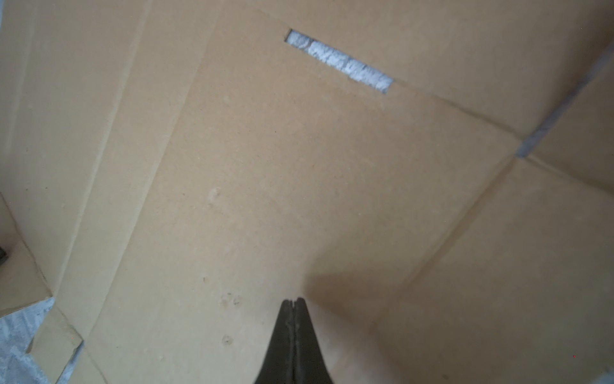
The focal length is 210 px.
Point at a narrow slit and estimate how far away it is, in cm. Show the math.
Location: (339, 61)
Edges: (287, 36), (389, 86)
Size in pixels = √((389 - 287)² + (86 - 36)²) = 114 px
Actual size ≈ 5.7 cm
Depth = focal length × actual size / size in pixels = 210 × 5.7 / 114 = 10.5 cm
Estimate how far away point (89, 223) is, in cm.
18.1
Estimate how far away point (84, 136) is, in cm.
18.2
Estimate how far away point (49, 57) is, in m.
0.202
